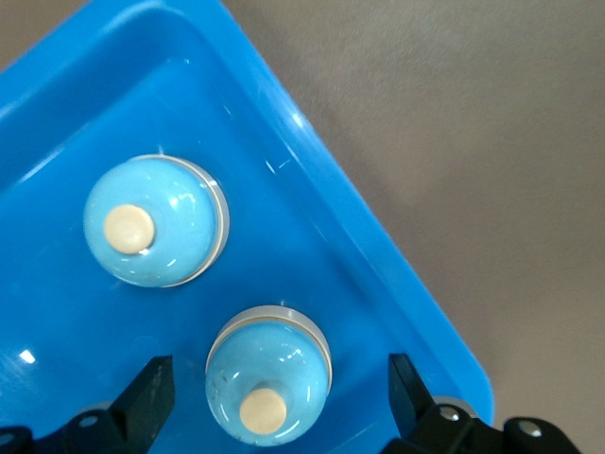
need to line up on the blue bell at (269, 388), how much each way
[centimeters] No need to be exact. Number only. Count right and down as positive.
(+0, +1)
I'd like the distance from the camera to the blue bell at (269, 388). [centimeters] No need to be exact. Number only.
16
